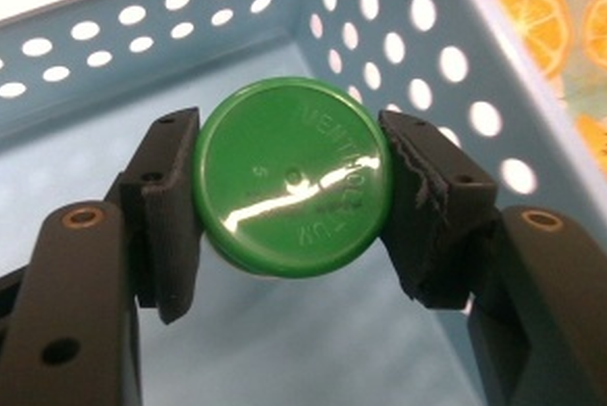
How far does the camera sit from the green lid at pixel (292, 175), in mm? That's 97 mm.
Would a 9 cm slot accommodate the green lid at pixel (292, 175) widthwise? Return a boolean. True
